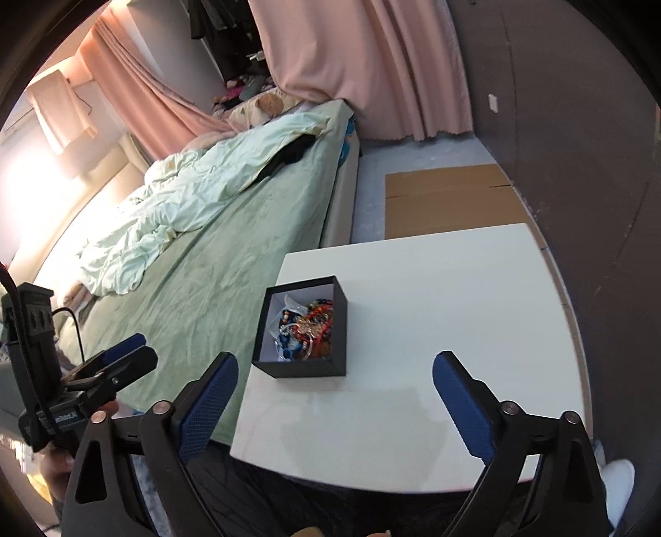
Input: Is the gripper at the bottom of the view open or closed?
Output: The gripper is open, with its two jaws spread apart.
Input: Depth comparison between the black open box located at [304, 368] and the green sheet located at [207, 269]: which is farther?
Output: the green sheet
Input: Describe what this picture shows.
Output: A bedroom is seen from a gripper's camera, with an open black box of colourful trinkets on a white table beside an unmade bed with green bedding, and pink curtains behind.
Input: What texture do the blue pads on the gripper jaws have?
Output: The blue pads have a ridged texture.
